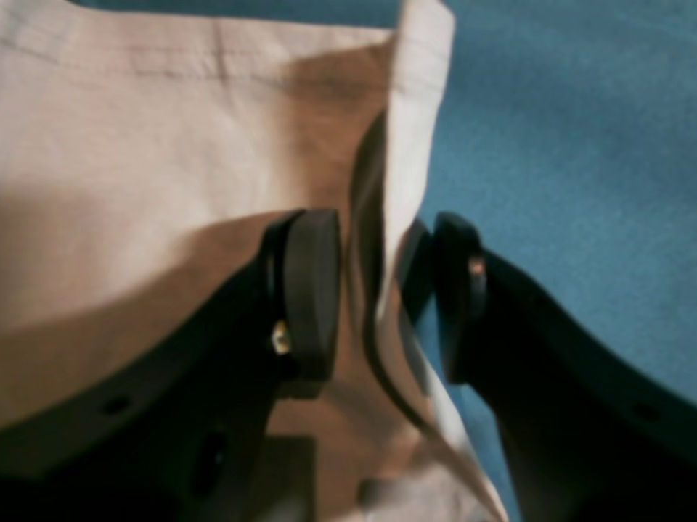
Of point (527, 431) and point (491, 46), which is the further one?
point (491, 46)

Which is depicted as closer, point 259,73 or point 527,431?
point 527,431

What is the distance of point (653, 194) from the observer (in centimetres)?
11.3

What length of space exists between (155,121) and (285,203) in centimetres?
4.1

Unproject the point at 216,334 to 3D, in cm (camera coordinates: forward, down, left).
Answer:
(7.1, 1.3, 2.3)

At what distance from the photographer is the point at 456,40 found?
0.115 meters

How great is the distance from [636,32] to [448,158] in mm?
69

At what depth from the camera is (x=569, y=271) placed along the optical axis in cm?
11.6

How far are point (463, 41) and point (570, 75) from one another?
0.033 m

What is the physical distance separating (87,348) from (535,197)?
0.131m

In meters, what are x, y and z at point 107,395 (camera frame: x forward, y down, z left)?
(0.060, 0.019, 0.034)

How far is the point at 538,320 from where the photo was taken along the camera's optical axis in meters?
0.068

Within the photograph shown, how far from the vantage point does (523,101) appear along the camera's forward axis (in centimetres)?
11.5

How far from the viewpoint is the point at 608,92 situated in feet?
0.369

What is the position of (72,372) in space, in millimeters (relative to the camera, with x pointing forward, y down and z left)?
(108, 29, 70)

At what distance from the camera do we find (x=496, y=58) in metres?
0.114

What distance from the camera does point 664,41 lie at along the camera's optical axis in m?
0.111

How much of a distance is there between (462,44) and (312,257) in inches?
3.19

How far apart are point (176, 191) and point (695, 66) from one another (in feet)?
0.511

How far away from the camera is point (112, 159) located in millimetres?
110
